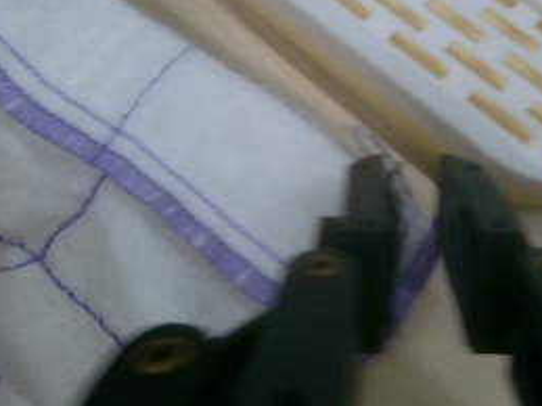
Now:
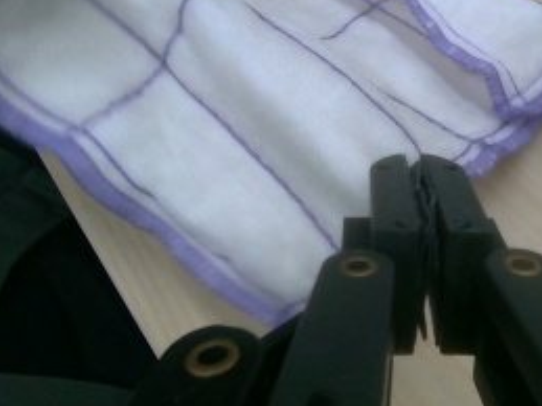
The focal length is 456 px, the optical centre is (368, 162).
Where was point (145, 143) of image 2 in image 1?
out of view
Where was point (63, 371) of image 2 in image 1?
out of view
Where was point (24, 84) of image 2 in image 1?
out of view
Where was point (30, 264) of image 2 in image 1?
out of view
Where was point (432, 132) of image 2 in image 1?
out of view
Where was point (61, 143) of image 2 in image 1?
out of view
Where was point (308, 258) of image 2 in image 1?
out of view
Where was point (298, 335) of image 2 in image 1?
on the gripper
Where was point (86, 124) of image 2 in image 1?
out of view
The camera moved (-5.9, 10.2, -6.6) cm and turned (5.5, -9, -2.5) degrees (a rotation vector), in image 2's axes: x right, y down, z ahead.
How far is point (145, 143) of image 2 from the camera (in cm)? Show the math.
Same point in image 1: out of view, so can't triangulate
Depth ~ 16.4 cm
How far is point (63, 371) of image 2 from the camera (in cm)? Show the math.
Same point in image 1: out of view, so can't triangulate
Depth ~ 24.9 cm
